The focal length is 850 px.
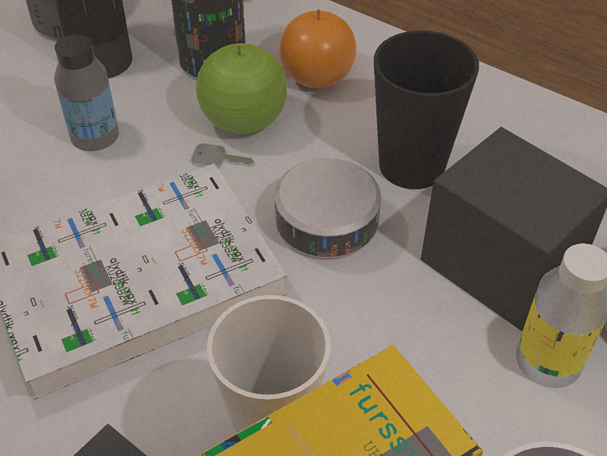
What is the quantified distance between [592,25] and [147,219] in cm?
180.4

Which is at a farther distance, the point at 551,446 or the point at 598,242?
the point at 598,242

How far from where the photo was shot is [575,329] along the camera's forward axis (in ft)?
1.789

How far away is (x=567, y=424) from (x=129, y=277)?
0.329 metres

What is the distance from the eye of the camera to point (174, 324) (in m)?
0.611

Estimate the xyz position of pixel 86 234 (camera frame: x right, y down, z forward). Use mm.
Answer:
(-169, 5, 661)

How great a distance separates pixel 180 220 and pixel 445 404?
0.247 metres

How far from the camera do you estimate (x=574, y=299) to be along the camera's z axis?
53.6 cm

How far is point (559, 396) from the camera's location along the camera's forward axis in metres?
0.594

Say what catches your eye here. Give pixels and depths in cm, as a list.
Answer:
- bottle (84, 94): 70.9 cm
- book (129, 277): 63.3 cm
- cup (266, 356): 56.7 cm

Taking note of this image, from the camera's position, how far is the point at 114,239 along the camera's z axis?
25.88 inches

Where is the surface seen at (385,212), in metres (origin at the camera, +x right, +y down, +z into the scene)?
(0.069, -0.013, 0.709)

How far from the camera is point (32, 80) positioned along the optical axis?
821 mm

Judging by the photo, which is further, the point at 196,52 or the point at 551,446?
the point at 196,52

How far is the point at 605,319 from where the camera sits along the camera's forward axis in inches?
21.61

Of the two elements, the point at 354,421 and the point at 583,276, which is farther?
the point at 583,276

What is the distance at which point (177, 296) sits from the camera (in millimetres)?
622

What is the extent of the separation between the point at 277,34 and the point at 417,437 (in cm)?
57.3
